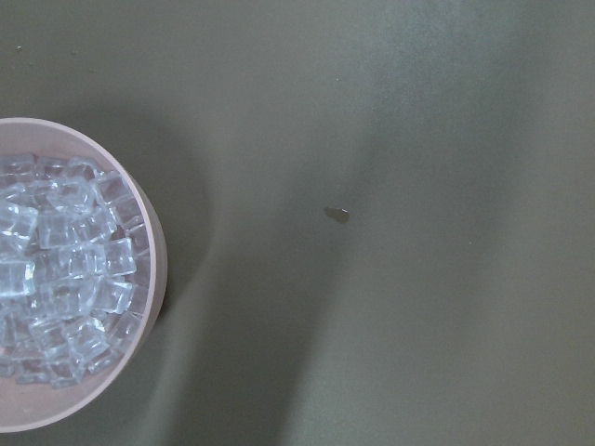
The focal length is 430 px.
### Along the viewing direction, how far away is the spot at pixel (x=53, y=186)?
~0.315 metres

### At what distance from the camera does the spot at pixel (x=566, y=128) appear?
~0.350 metres

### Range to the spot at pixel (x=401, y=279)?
~0.350 metres

